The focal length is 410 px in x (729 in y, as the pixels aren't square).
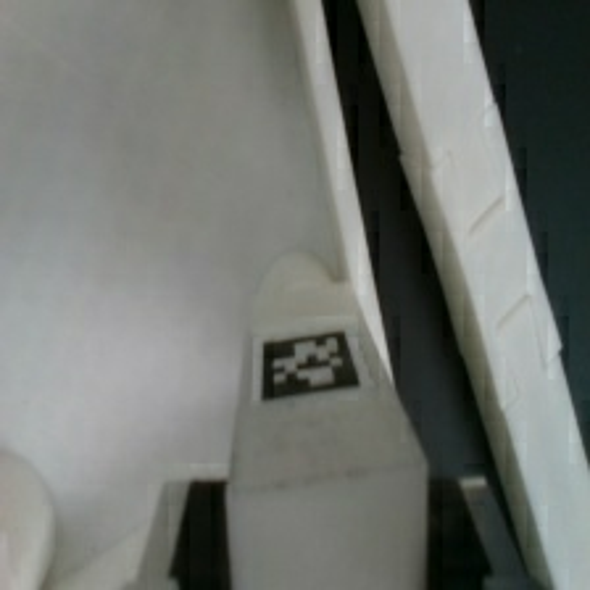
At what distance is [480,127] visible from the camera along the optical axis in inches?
4.70

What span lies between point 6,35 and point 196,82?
0.196 ft

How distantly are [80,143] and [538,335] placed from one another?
152 mm

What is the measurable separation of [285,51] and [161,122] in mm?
44

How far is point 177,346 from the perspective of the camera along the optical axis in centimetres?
15.1

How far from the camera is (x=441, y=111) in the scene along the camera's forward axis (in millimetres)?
118

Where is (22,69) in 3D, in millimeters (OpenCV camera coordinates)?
(-89, -40, 134)

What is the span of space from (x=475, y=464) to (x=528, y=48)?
9.1cm

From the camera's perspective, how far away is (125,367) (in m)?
0.15

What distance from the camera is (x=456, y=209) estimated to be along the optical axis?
0.403ft

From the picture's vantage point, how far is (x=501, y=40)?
0.14 meters

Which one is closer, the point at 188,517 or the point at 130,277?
the point at 188,517

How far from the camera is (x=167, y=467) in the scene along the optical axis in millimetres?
158

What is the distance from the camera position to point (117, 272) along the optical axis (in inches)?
5.74

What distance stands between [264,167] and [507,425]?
0.308ft

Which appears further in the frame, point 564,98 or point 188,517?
point 564,98

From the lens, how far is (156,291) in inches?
5.82

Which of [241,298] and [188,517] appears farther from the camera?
[241,298]

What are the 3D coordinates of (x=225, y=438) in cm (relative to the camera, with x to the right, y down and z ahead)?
(-2.8, 3.2, 15.7)

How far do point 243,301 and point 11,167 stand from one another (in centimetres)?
8.0

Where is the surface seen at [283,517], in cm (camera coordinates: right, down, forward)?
(-0.2, 1.8, 5.9)
